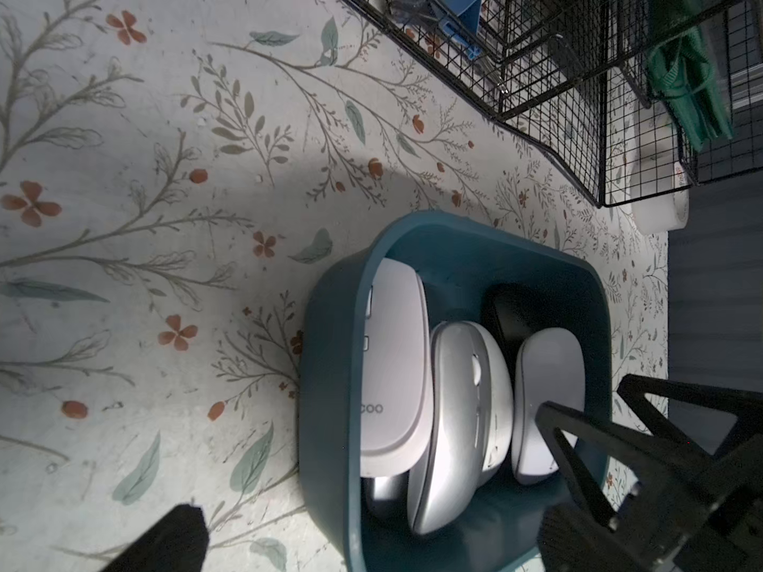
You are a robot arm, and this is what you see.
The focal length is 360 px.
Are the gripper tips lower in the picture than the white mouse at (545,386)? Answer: Yes.
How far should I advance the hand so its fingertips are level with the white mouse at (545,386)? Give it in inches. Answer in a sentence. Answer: Only counting the approach direction, the white mouse at (545,386) is forward of the fingertip plane by 5.3 inches.
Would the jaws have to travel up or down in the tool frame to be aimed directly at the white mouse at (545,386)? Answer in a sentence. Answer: In gripper coordinates, pointing straight at the white mouse at (545,386) requires the gripper to move down.
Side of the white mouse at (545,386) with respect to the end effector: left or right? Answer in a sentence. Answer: To reach the white mouse at (545,386), the hand has to go right.
